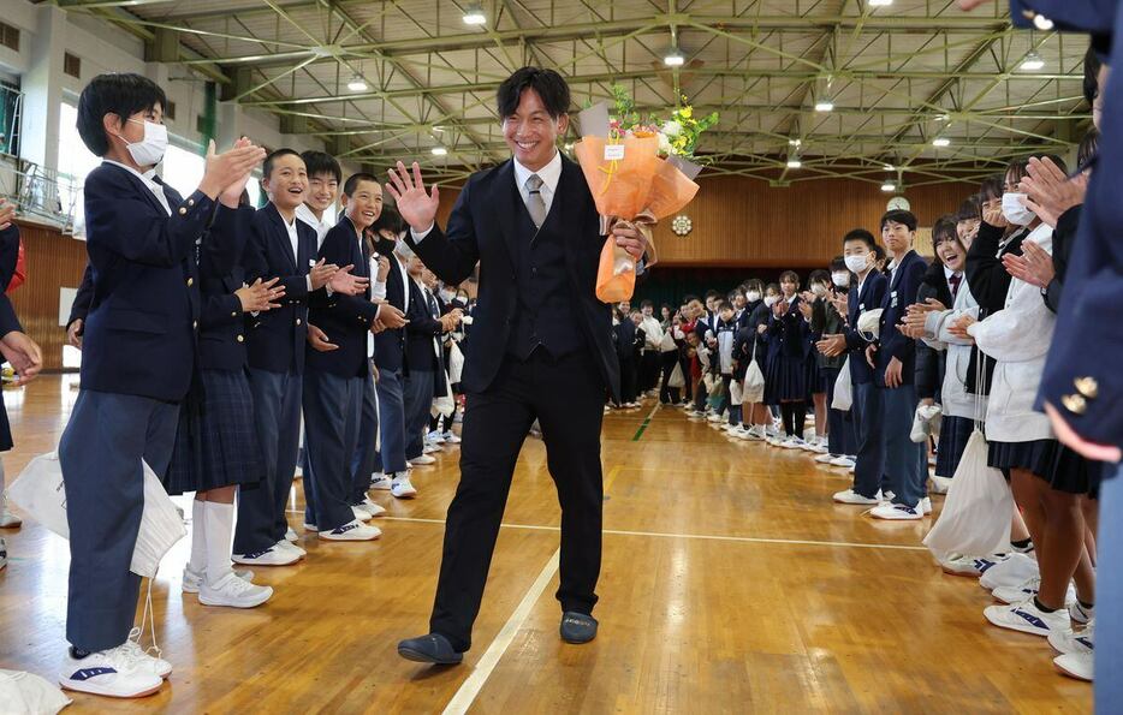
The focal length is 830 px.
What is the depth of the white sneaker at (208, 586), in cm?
285.2
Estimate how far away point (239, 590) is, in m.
2.709
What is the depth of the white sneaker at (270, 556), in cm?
325.6
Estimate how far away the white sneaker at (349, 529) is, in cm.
374.4
